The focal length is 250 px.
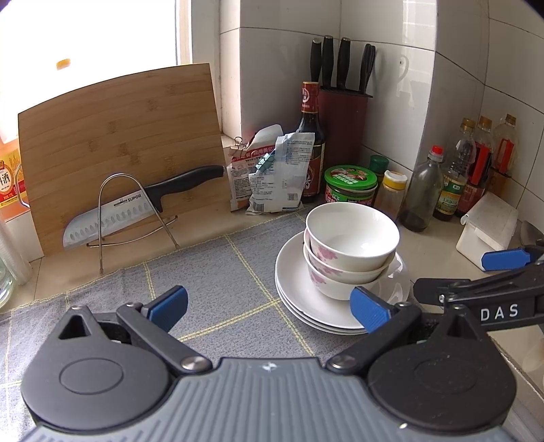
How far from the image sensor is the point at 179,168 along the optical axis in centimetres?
37.4

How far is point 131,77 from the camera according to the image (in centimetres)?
30.1

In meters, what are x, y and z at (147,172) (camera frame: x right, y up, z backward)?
(-0.186, 0.085, -0.349)

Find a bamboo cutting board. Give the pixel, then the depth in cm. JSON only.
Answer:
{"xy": [119, 146], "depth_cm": 31.9}

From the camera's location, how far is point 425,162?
434 millimetres

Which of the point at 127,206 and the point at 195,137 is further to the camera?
the point at 195,137

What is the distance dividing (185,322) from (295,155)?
1.068 feet

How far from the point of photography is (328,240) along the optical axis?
0.31 meters

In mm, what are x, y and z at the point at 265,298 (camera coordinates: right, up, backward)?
(-6, -92, -328)

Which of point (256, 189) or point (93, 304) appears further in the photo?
point (256, 189)

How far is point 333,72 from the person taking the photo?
1.551ft

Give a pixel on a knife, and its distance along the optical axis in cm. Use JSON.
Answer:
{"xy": [136, 211], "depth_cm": 34.4}

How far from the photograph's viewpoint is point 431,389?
0.129ft

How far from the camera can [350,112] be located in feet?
1.48

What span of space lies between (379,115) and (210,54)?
0.38 meters

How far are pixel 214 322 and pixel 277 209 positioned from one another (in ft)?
0.82

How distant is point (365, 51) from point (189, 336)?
0.57 metres

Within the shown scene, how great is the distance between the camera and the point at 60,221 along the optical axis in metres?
0.29

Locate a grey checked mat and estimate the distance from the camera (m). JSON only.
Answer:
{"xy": [210, 282], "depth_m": 0.348}

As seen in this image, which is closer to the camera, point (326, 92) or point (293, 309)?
point (293, 309)
